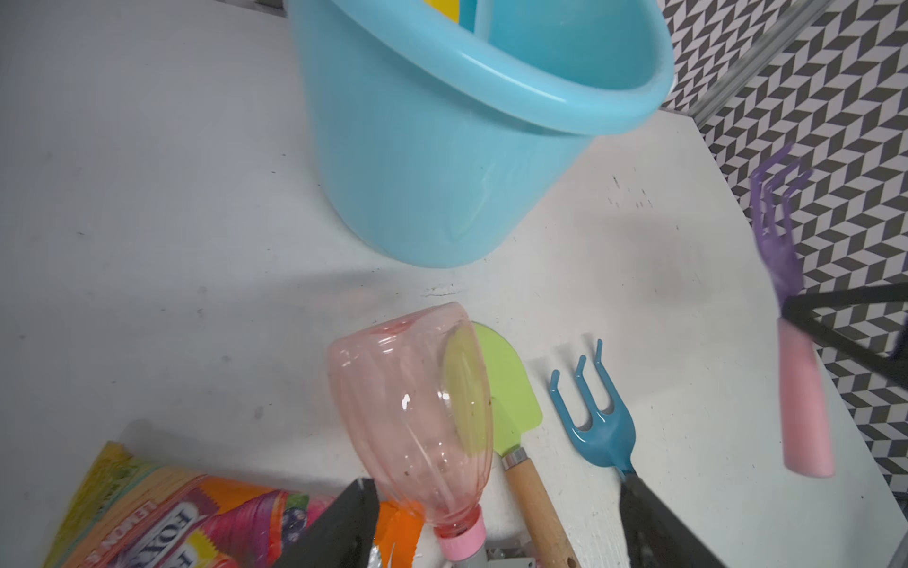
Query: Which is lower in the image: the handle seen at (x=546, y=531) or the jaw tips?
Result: the handle seen at (x=546, y=531)
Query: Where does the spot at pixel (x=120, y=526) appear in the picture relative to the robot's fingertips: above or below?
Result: below
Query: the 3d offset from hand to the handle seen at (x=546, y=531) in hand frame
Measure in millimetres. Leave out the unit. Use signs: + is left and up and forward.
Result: (-46, -135, 62)
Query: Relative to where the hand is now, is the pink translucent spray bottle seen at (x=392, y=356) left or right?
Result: left
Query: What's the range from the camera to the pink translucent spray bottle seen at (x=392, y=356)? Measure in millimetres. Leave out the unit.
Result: 168
